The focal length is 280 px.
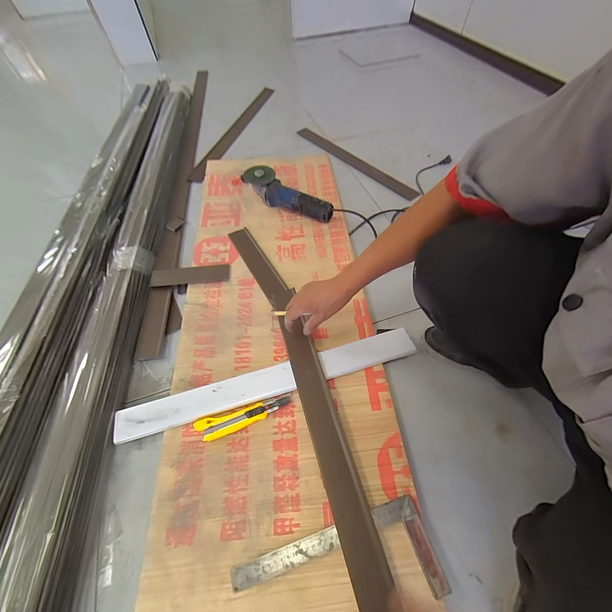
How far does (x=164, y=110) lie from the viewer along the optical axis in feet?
4.693

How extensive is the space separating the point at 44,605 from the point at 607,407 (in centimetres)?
73.3

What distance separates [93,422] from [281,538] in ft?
1.375

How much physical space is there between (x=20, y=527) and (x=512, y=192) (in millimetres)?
823

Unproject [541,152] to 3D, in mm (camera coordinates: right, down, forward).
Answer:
(199, -130, 233)

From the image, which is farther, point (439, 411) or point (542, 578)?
point (439, 411)

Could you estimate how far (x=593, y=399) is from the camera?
20.2 cm

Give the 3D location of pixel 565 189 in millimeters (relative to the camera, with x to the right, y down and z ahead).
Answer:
(200, -89, 212)

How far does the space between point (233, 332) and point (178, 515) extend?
0.350 metres

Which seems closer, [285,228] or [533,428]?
[533,428]

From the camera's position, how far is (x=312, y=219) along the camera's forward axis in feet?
2.850

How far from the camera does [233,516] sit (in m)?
0.463

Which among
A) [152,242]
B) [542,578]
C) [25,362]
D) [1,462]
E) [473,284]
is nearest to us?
[542,578]

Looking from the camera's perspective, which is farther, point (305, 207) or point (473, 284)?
point (305, 207)

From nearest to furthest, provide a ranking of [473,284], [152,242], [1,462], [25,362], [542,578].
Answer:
1. [542,578]
2. [473,284]
3. [1,462]
4. [25,362]
5. [152,242]

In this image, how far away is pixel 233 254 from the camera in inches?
31.31

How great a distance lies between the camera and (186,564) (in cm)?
43.1

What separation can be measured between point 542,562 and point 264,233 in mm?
832

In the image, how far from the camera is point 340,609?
1.312 feet

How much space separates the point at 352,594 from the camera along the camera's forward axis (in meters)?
0.408

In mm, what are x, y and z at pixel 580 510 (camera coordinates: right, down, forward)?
(229, 170, 230)

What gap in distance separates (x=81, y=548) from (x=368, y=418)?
1.722 feet

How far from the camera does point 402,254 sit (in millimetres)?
424
